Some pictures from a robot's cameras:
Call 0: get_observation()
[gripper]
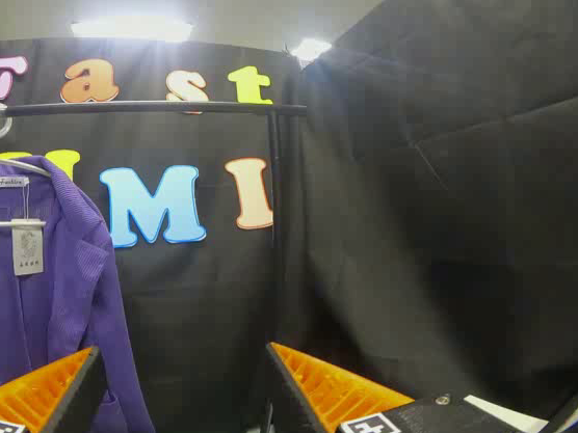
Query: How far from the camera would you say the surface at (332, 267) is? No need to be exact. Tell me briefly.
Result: Approximately 4 feet.
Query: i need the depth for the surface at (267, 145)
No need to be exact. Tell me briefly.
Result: Roughly 4 feet from the viewpoint.
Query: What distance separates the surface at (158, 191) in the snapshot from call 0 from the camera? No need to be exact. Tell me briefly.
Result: Estimated at 4 feet.
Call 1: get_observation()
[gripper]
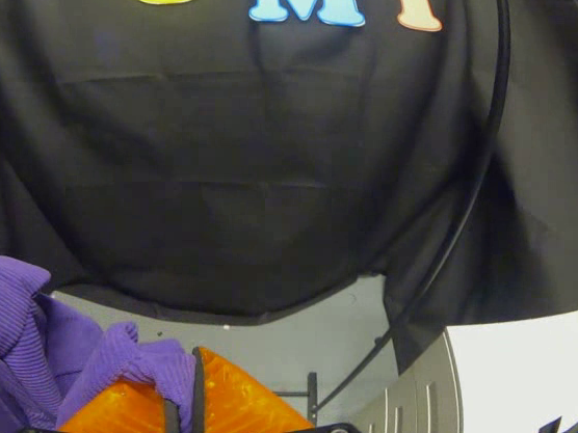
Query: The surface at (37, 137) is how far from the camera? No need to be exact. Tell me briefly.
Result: 3 feet, roughly.
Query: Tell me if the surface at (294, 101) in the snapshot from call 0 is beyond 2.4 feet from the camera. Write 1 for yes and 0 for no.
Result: 1
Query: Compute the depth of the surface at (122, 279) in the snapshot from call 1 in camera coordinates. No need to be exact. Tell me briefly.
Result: I'd say 4 feet.
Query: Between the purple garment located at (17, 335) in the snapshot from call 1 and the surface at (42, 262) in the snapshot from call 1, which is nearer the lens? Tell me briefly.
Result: The nearer one is the purple garment located at (17, 335) in the snapshot from call 1.
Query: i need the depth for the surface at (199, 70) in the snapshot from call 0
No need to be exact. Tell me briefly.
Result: 4 feet.
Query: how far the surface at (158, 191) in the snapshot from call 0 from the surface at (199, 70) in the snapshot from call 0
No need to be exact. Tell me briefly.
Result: About 2 feet apart.
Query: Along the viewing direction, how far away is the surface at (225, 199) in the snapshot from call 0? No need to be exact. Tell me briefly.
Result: Approximately 4 feet.
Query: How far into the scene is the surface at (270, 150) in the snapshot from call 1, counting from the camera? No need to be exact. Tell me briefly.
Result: About 3 feet from the camera.
